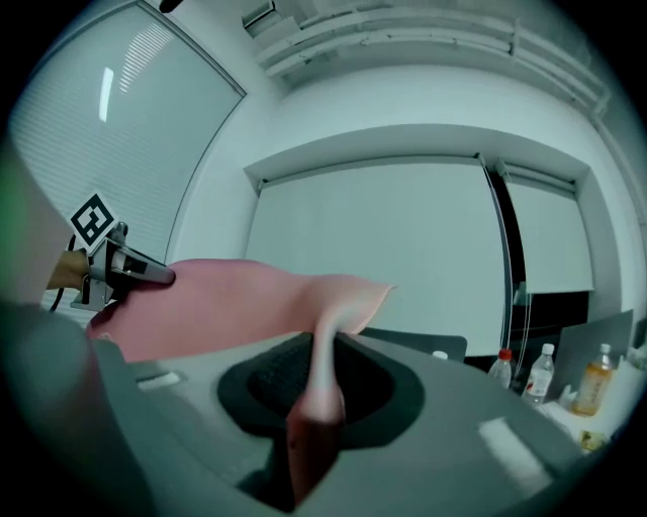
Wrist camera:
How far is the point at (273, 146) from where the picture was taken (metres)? ~0.775 metres
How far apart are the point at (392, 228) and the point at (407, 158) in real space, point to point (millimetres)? ~386 millimetres
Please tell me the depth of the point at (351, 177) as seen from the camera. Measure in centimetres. ~70.5 centimetres
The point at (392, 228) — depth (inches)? ~22.8 inches
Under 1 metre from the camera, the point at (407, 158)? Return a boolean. true
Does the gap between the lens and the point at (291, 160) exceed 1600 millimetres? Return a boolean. false
